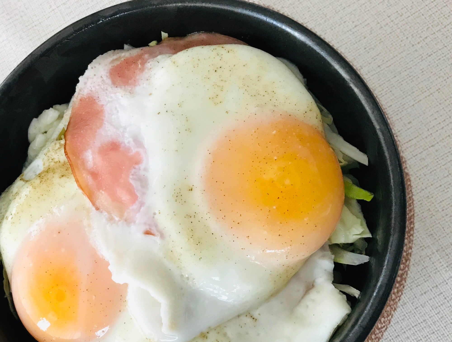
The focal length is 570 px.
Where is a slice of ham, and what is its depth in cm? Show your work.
Pixel: (114, 152)
Endpoints: (86, 195), (167, 38)
Size in the image = sqrt((167 - 86)^2 + (195 - 38)^2) = 177 px
Real size ≈ 5.2 cm
Depth = focal length * real size / size in the image = 570 * 5.2 / 177 = 16.7 cm
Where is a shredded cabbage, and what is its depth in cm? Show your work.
Pixel: (344, 146)
Endpoints: (323, 126), (368, 164)
Size in the image = sqrt((368 - 323)^2 + (164 - 126)^2) = 59 px
Real size ≈ 1.8 cm
Depth = focal length * real size / size in the image = 570 * 1.8 / 59 = 17.4 cm
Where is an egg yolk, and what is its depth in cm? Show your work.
Pixel: (274, 186)
Endpoints: (230, 130), (322, 244)
Size in the image = sqrt((322 - 230)^2 + (244 - 130)^2) = 146 px
Real size ≈ 4.1 cm
Depth = focal length * real size / size in the image = 570 * 4.1 / 146 = 16.0 cm
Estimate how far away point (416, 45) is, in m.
0.198
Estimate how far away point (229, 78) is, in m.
0.168
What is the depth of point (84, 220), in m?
0.167
